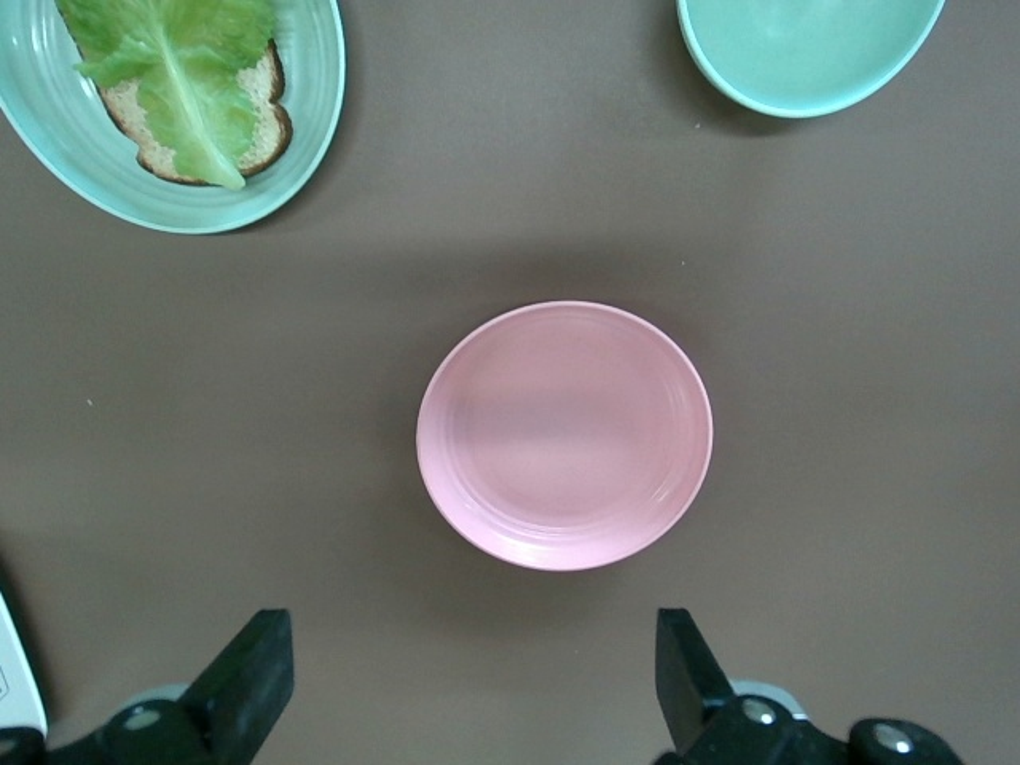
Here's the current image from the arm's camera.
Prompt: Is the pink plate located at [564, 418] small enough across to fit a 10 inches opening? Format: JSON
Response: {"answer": true}

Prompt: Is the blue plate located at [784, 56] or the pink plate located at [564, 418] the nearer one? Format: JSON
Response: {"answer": "blue plate"}

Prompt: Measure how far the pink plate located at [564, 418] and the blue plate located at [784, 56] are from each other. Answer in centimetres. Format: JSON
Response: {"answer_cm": 25.4}

